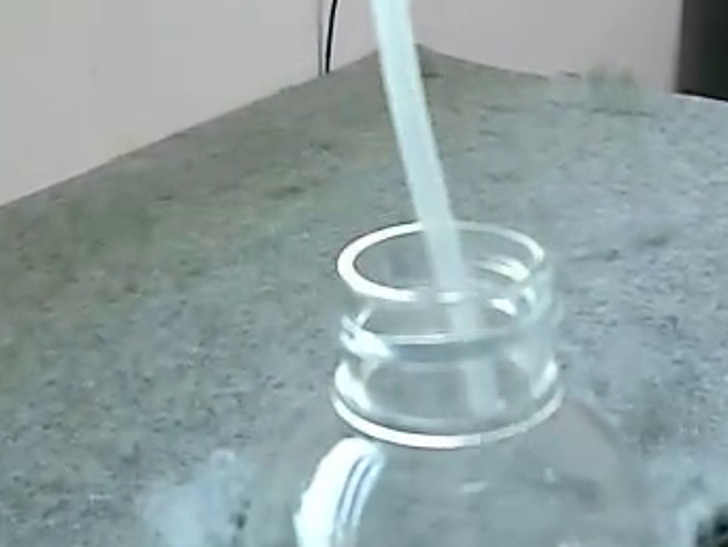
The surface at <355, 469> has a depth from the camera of 4 in.
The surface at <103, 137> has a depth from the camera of 22 in.
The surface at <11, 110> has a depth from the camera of 21 in.
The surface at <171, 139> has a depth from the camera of 24 in.
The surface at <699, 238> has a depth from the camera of 18 in.
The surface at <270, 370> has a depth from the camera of 15 in.
